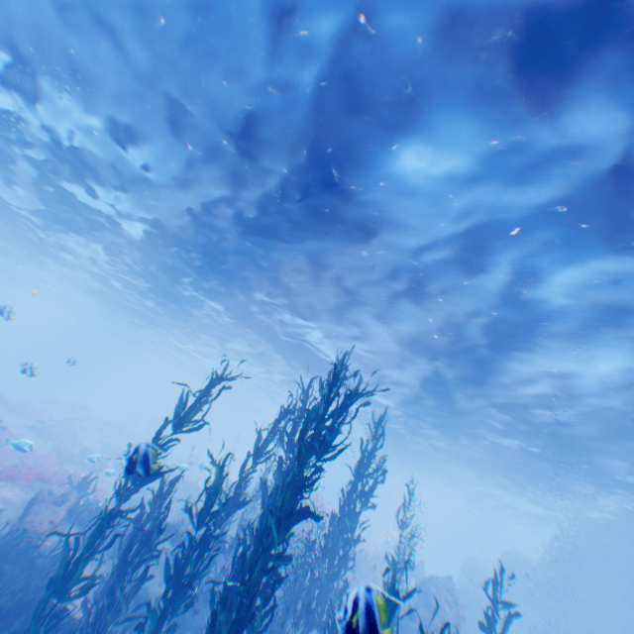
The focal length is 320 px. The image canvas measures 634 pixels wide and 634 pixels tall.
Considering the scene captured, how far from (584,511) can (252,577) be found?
32.3 metres

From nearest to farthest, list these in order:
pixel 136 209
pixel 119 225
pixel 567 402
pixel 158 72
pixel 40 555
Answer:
pixel 158 72, pixel 40 555, pixel 567 402, pixel 136 209, pixel 119 225

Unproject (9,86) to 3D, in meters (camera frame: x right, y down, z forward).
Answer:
(-10.86, -8.13, 11.19)

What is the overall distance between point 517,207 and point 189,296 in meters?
19.8

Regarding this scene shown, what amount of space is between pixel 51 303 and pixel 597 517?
77.9m

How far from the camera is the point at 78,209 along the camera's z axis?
17.5m

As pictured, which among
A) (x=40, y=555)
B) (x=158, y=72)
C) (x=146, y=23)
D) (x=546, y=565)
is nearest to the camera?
(x=146, y=23)

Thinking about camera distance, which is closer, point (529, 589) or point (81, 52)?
point (81, 52)

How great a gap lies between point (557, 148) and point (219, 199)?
9.88 m

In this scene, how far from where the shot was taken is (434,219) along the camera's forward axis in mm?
8430

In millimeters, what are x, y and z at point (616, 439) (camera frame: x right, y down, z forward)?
(13197, 5388, 13961)

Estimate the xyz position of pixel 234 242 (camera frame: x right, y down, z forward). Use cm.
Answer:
(-354, -320, 1356)

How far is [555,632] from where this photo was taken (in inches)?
935

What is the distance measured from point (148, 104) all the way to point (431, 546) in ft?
138

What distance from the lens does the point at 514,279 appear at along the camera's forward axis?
8.99 meters

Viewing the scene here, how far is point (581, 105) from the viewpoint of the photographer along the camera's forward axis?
17.5 ft

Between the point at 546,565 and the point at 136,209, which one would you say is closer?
the point at 136,209

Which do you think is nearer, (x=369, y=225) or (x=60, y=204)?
(x=369, y=225)

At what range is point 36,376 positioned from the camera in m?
70.8

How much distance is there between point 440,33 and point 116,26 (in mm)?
7615

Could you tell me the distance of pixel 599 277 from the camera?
309 inches

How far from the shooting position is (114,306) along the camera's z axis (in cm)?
3525

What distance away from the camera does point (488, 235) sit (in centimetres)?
815
